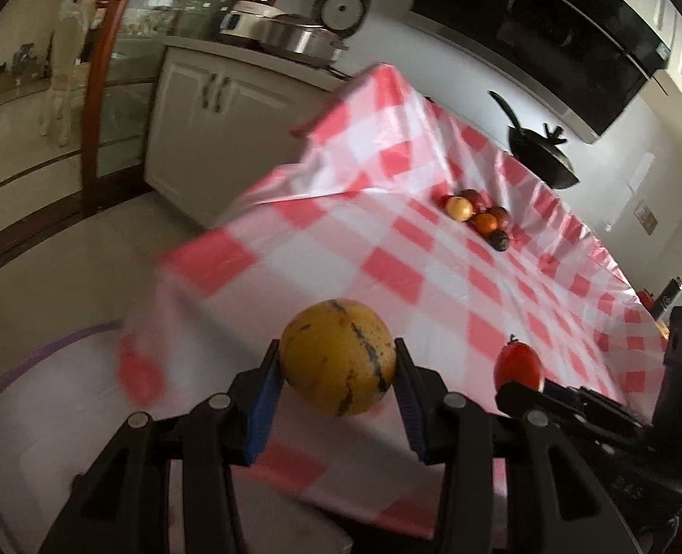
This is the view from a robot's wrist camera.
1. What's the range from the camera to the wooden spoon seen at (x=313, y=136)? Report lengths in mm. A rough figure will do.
not visible
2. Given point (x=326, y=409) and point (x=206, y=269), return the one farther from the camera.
point (x=206, y=269)
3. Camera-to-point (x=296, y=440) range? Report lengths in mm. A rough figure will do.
145 mm
